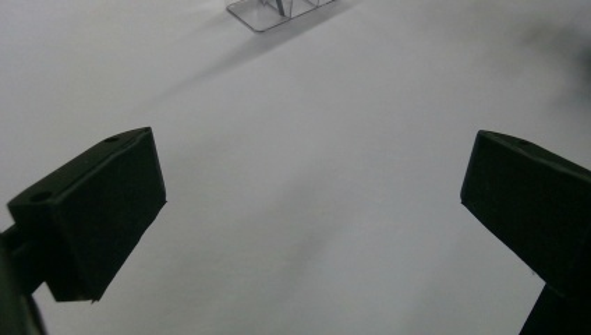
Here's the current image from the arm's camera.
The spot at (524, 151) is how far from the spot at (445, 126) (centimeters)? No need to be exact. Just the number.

21

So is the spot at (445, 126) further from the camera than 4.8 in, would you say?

yes

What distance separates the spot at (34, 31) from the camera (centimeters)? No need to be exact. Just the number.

27

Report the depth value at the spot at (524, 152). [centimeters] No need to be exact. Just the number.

7

